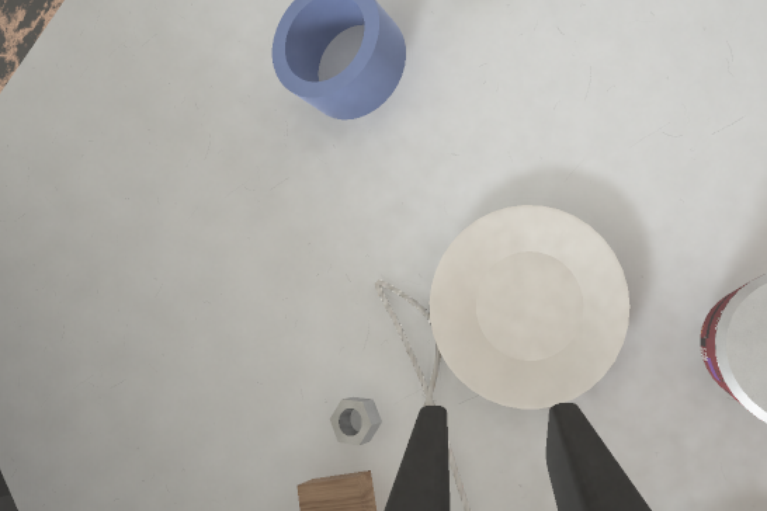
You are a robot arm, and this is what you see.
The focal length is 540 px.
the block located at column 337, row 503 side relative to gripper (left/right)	left
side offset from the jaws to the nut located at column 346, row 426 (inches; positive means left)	+3.2
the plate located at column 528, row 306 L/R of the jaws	right
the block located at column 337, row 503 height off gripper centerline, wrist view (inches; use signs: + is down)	+10.5
